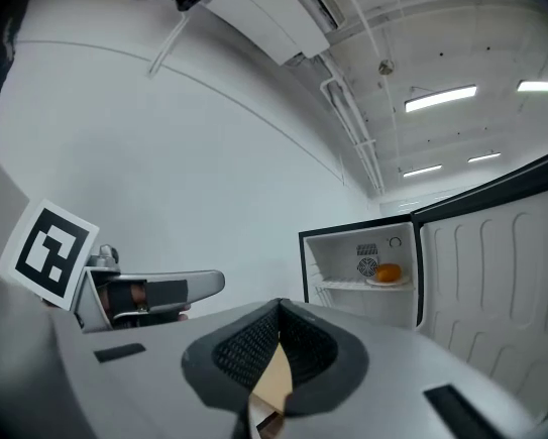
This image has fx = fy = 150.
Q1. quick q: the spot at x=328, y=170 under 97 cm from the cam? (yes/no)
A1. No

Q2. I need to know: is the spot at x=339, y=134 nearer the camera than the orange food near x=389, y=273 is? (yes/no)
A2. No

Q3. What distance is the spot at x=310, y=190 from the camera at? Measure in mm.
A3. 1337 mm

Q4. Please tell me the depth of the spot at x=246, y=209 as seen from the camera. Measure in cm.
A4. 78.1 cm

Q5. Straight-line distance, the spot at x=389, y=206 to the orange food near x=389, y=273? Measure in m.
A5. 4.636 m

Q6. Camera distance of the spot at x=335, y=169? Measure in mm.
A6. 2012 mm

